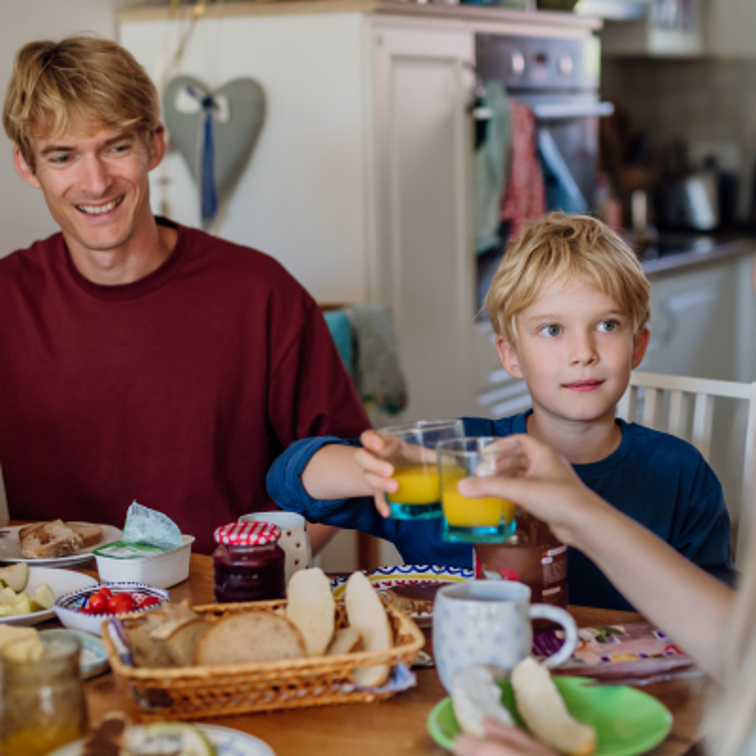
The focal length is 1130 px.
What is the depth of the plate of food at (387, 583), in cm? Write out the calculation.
Edges: (331, 577), (474, 577)
Actual span ≈ 17.0 cm
Span in pixels = 474 - 331 = 143 px
Distance from the camera = focal length × actual span / span in pixels = 1130 × 17.0 / 143 = 134.3 cm
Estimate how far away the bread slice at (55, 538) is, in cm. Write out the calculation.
Edges: (21, 548), (82, 537)
Actual span ≈ 8.2 cm
Span in pixels = √((82 - 21)² + (548 - 537)²) = 62 px
Distance from the camera = focal length × actual span / span in pixels = 1130 × 8.2 / 62 = 149.5 cm
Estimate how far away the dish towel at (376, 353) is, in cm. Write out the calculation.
Edges: (364, 304), (389, 415)
Actual span ≈ 26.7 cm
Span in pixels = √((389 - 364)² + (415 - 304)²) = 114 px
Distance from the camera = focal length × actual span / span in pixels = 1130 × 26.7 / 114 = 264.7 cm
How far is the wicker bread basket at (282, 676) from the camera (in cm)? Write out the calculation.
Edges: (111, 670), (424, 639)
Actual span ≈ 28.2 cm
Span in pixels = √((424 - 111)² + (670 - 639)²) = 315 px
Distance from the camera = focal length × actual span / span in pixels = 1130 × 28.2 / 315 = 101.2 cm
